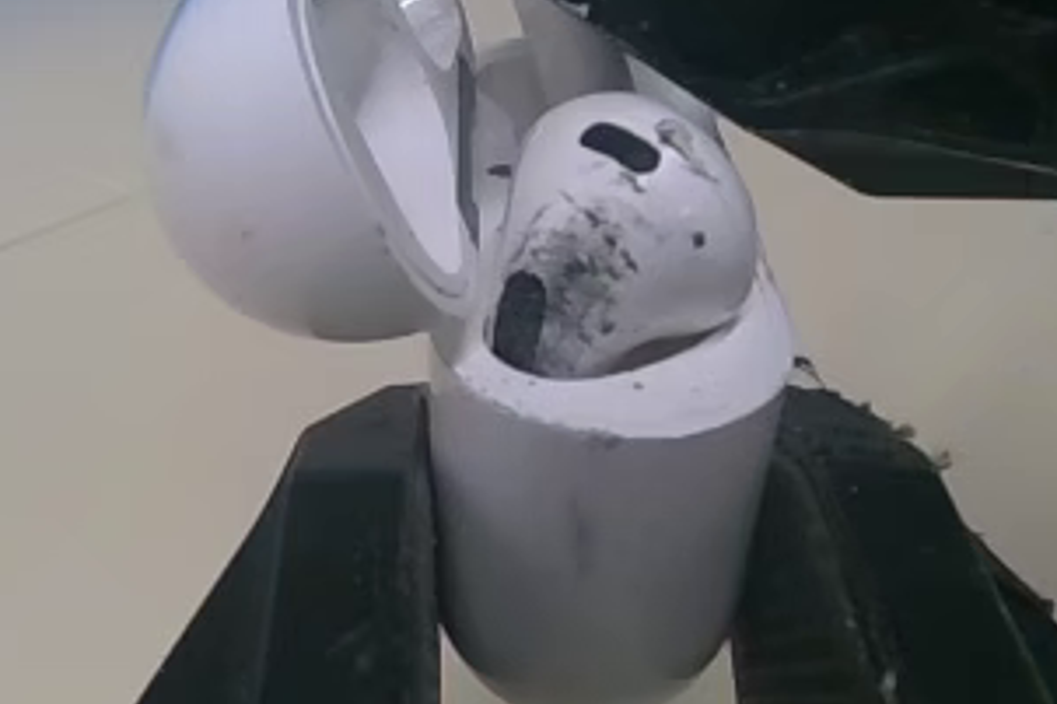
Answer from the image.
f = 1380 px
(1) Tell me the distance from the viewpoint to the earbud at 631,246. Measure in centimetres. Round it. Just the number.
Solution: 7
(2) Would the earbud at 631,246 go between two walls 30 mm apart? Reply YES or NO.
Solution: YES
